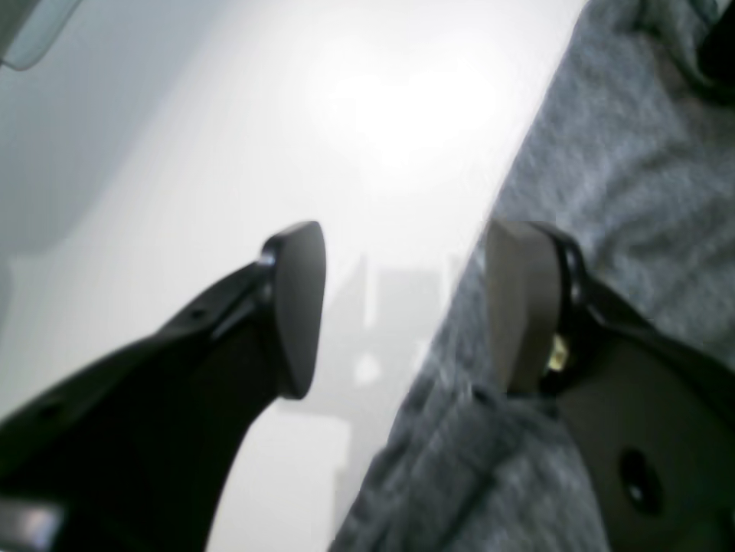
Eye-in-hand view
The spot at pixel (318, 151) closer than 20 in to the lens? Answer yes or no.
Yes

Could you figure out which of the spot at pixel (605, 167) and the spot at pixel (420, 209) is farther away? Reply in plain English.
The spot at pixel (420, 209) is further away.

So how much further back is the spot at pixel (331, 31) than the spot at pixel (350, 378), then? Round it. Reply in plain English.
Close to 2 in.

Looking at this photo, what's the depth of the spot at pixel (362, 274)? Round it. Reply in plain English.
Roughly 9 in from the viewpoint.

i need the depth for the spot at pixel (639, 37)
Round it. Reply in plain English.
It's about 8 in away.

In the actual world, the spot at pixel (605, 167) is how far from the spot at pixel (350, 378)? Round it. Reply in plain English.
My estimate is 7 in.

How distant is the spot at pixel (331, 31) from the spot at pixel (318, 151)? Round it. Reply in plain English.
About 3 in, straight-line.

